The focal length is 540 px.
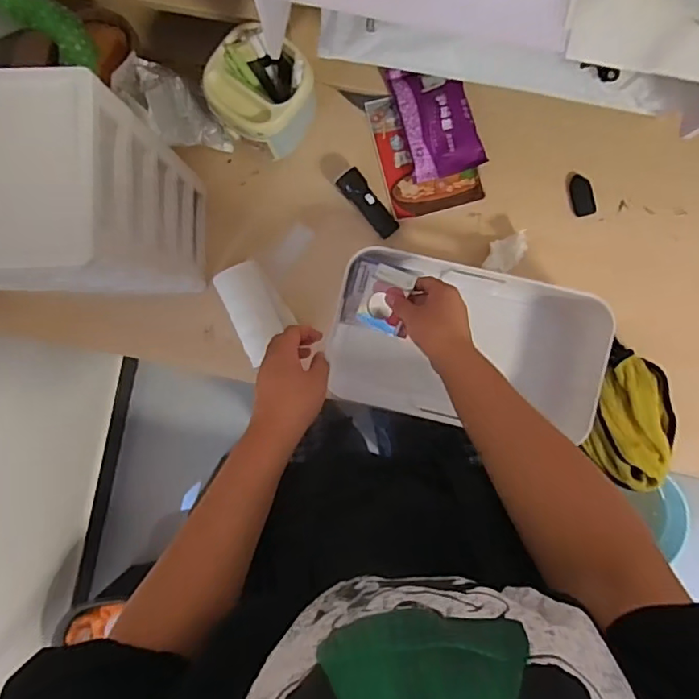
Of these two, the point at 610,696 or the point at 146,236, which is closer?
the point at 610,696

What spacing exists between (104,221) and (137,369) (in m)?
0.99

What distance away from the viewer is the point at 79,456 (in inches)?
45.58

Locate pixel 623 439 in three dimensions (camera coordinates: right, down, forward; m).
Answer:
(0.306, 0.099, 0.622)

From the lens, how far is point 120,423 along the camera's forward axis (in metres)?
1.31

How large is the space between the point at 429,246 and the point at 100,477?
1.01 meters

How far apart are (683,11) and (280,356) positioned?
16.24 inches

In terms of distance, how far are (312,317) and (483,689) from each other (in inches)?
19.52

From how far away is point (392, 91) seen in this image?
66.3cm

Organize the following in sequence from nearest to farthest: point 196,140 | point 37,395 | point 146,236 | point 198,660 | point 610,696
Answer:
point 610,696
point 198,660
point 146,236
point 196,140
point 37,395

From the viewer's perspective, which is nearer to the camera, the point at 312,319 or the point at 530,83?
the point at 530,83

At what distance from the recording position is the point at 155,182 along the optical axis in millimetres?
508

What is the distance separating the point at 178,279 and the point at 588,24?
437 millimetres

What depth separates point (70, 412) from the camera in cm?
107.5

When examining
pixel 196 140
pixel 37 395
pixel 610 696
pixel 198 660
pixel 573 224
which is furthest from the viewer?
pixel 37 395

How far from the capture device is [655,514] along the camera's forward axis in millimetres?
1284

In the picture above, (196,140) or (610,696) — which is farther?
(196,140)

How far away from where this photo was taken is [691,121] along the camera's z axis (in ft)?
1.65

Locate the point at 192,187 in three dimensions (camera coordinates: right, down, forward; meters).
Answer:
(-0.185, -0.192, 0.619)

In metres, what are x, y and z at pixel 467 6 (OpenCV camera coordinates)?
(0.095, -0.279, 0.430)

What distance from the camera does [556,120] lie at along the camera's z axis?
66.0 cm

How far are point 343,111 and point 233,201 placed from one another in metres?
0.18

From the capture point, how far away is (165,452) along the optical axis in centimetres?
143.2
